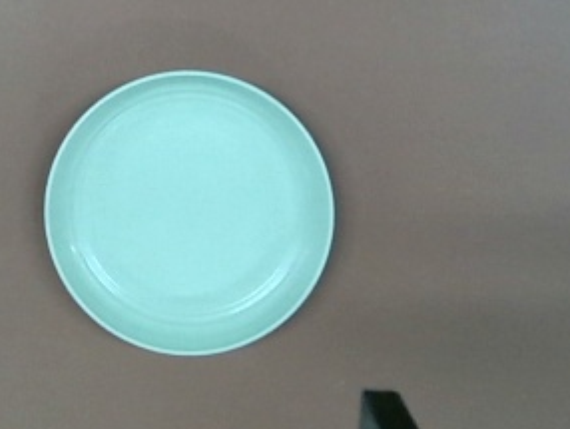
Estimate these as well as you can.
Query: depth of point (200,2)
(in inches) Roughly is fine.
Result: about 20 inches
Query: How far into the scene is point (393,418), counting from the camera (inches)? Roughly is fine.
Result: about 6 inches
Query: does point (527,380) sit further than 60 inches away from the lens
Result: no
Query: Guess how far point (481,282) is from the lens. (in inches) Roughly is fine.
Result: about 23 inches
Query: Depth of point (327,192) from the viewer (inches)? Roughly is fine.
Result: about 21 inches
